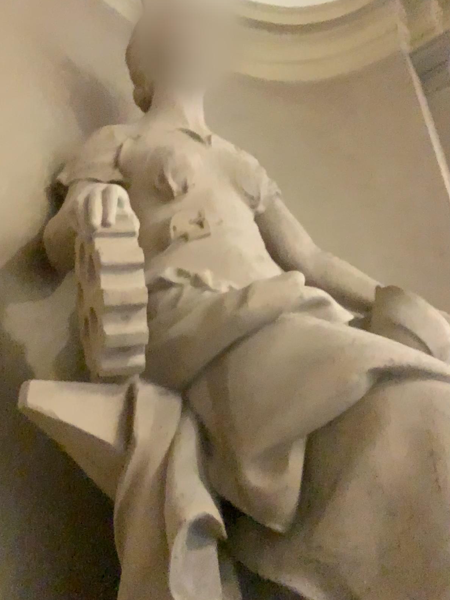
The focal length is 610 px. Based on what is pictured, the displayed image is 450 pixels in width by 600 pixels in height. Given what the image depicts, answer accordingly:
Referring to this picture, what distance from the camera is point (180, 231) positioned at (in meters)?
2.21

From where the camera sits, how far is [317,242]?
3.66 metres

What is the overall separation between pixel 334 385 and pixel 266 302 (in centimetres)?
33

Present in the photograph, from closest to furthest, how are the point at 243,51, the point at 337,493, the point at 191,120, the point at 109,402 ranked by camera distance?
the point at 337,493 → the point at 109,402 → the point at 191,120 → the point at 243,51

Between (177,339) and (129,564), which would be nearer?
(129,564)

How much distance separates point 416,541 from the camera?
1279 millimetres

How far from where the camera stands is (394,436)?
4.50 feet

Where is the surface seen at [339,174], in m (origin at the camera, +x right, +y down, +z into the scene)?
(0.71, -0.78, 3.84)

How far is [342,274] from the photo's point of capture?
251 centimetres

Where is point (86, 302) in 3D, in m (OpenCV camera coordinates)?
(-0.39, 0.01, 1.74)

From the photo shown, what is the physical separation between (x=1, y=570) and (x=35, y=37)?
7.22ft

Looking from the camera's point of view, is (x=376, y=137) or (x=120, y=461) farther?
(x=376, y=137)

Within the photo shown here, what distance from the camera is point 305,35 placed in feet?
13.9

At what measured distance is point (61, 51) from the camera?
2.94 m

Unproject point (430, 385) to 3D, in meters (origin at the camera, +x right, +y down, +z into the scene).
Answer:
(0.47, 0.19, 1.40)

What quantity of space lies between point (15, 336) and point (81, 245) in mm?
573

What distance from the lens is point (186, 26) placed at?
267cm

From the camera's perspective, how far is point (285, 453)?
1447mm

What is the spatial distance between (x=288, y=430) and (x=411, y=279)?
7.54 ft

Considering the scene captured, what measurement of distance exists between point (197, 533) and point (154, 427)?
1.04 feet

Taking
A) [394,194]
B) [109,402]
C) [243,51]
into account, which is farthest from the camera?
[243,51]

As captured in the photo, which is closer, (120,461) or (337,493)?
(337,493)

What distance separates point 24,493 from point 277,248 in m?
1.39
